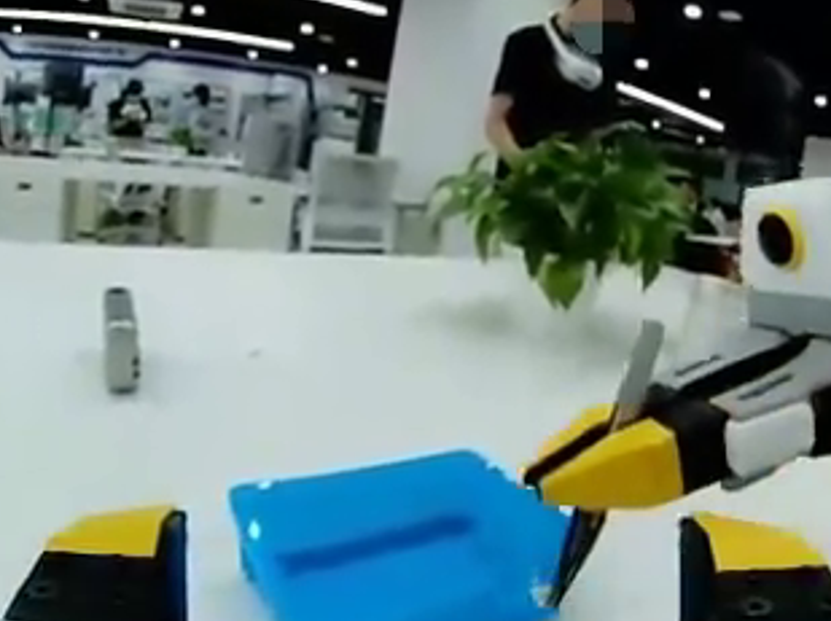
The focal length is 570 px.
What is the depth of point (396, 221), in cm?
312.8
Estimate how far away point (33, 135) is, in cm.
431.9
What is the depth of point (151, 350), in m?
0.554
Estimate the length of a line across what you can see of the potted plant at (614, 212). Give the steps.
Real span ≈ 34.0 cm
Edges: (474, 241), (693, 196)
Span in pixels = sqrt((693 - 474)^2 + (241 - 196)^2) = 224 px
